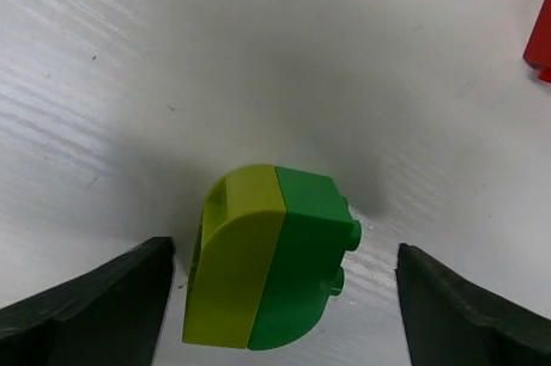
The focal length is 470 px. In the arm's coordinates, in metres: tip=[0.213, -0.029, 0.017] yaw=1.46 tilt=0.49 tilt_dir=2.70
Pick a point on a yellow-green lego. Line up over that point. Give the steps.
Yellow-green lego: pixel (243, 213)
Spot straight below the gripper: (281, 251)
Gap right in the picture: about -0.012 m
Gap up in the picture: about 0.027 m
Picture right, in the arm's axes = (cos(yaw), sin(yaw)) = (cos(1.46), sin(1.46)) = (0.111, 0.994)
Picture up, in the arm's axes = (-sin(yaw), cos(yaw)) = (-0.994, 0.111)
Move = gap right * picture right + gap up * picture up = -0.012 * (0.111, 0.994) + 0.027 * (-0.994, 0.111) = (-0.028, -0.009) m
New position = tip + move = (0.213, -0.029) + (-0.028, -0.009) = (0.185, -0.038) m
Length of the move = sqrt((-0.028)^2 + (-0.009)^2) = 0.029 m
Lined up to begin with (within 0.02 m)? 0.029 >= 0.02, so no
